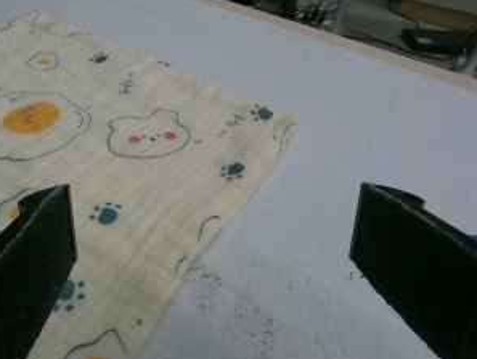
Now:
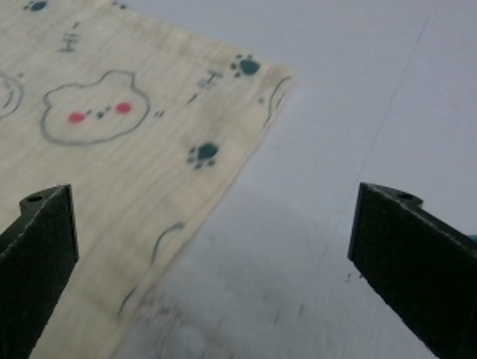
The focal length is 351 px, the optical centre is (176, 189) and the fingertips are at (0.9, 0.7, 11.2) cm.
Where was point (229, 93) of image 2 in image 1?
[250, 130]
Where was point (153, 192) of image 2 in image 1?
[196, 193]
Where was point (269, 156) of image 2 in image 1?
[281, 176]
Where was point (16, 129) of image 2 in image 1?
[88, 144]
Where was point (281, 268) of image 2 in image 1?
[292, 252]
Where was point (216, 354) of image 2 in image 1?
[245, 307]
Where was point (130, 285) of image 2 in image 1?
[183, 253]
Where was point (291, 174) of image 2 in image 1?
[299, 189]
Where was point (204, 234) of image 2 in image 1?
[234, 226]
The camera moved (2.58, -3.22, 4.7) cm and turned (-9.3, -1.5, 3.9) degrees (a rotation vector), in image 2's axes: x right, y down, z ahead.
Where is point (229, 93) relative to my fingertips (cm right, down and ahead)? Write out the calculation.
Same point in image 1: (250, 130)
Lens distortion: small
Corrected for the turn = (250, 130) rotated by (9.3, 1.5, -3.9) degrees = (257, 63)
Disparity in y = 63 - 93 = -30 px
Pixels from centre = 63 - 189 = -126 px
Depth = (focal length · move down - pixels from centre · move ahead) / disparity = (351 · (-3.22) - (-126) · 4.7) / (-30) = (-1130.22 - (-592.2)) / (-30) = -538.02 / (-30) = 17.9 cm
Right of the camera = (x - centre x) · depth / focal length = (229 - 176) · 17.9 / 351 = 2.7 cm
Down from the camera = (y - centre y) · depth / focal length = (93 - 189) · 17.9 / 351 = -4.9 cm
From the fingertips = (right, down, depth) - fingertips = (2.7, -4.9, 17.9) - (0.9, 0.7, 11.2) = (1.8, -5.6, 6.7) cm
Is that point where the fingertips would close? no
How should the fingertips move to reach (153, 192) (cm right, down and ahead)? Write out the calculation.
Same point in image 1: (196, 193)
Lens distortion: small
Corrected for the turn = (196, 193) rotated by (9.3, 1.5, -3.9) degrees = (204, 134)
Disparity in y = 134 - 192 = -58 px
Pixels from centre = 134 - 189 = -55 px
Depth = (focal length · move down - pixels from centre · move ahead) / disparity = (351 · (-3.22) - (-55) · 4.7) / (-58) = (-1130.22 - (-258.5)) / (-58) = -871.72 / (-58) = 15.0 cm
Right of the camera = (x - centre x) · depth / focal length = (153 - 176) · 15.0 / 351 = -1.0 cm
Down from the camera = (y - centre y) · depth / focal length = (192 - 189) · 15.0 / 351 = 0.1 cm
From the fingertips = (right, down, depth) - fingertips = (-1.0, 0.1, 15.0) - (0.9, 0.7, 11.2) = (-1.9, -0.6, 3.8) cm
Is that point where the fingertips would close? no
